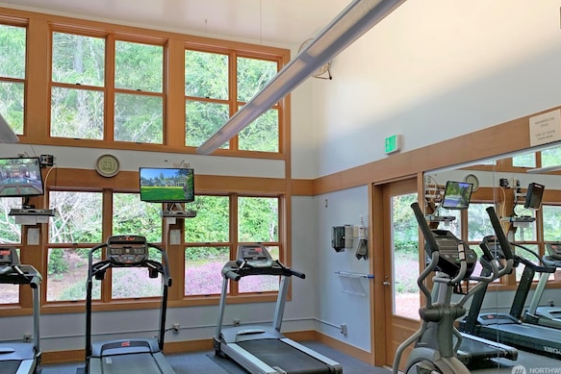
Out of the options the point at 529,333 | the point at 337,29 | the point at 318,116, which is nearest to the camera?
the point at 337,29

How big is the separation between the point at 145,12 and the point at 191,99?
150cm

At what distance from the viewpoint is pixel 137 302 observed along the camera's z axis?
24.9 feet

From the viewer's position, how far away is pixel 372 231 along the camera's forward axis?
6.88 meters

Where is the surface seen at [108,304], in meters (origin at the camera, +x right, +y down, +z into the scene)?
(-2.54, 1.73, 7.41)

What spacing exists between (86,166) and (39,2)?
2.45 metres

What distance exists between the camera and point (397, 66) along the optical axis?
6.41 metres

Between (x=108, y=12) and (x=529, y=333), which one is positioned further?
(x=108, y=12)

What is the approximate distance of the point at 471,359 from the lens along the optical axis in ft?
15.6

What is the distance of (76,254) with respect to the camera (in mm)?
7466

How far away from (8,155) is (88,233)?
1572 mm

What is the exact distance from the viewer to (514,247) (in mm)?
4553

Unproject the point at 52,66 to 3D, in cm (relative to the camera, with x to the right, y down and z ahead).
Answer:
(-345, -182, 757)

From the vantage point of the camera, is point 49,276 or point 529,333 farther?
point 49,276

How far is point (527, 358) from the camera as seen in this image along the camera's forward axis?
169 inches

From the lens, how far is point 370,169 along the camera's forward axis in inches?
273

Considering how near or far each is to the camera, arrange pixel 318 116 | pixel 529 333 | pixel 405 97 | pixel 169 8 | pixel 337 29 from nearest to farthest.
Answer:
pixel 337 29 → pixel 529 333 → pixel 405 97 → pixel 169 8 → pixel 318 116

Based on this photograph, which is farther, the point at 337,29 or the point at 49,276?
the point at 49,276

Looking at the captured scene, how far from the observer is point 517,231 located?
4.57m

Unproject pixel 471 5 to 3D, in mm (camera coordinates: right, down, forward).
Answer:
(1958, -1860, 5159)

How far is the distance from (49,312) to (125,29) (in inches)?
174

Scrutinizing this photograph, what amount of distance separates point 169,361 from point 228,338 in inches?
34.6

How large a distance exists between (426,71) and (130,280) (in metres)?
5.21
